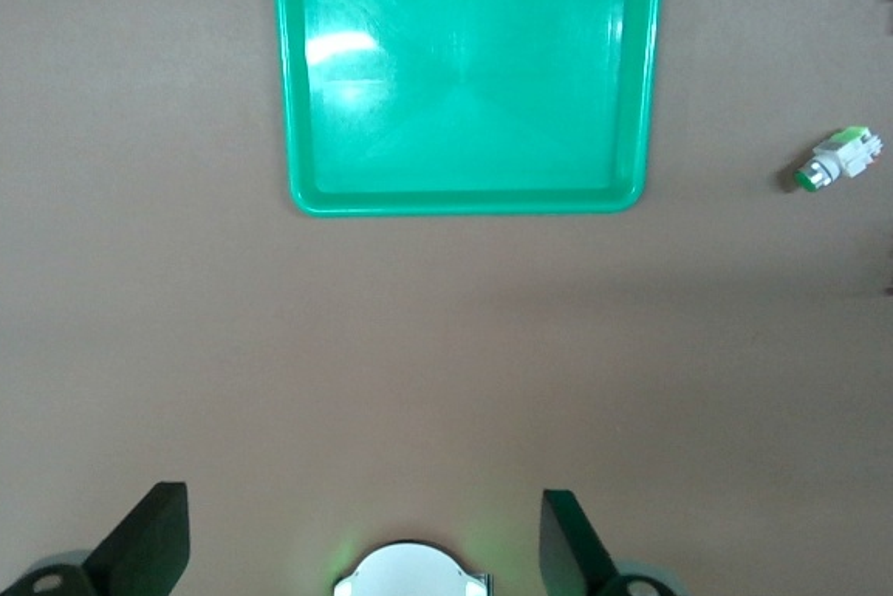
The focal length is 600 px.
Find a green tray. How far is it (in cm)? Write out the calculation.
Position in the image: (466, 203)
Edges: (280, 70), (655, 65)
Size in pixels = sqrt((655 - 280)**2 + (70 - 65)**2) = 375 px
Physical size ~ 34.0 cm
Distance = focal length * physical size / size in pixels = 600 * 34.0 / 375 = 54.4 cm
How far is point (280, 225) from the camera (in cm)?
61.6
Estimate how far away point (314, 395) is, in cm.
67.2
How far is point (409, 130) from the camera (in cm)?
58.0
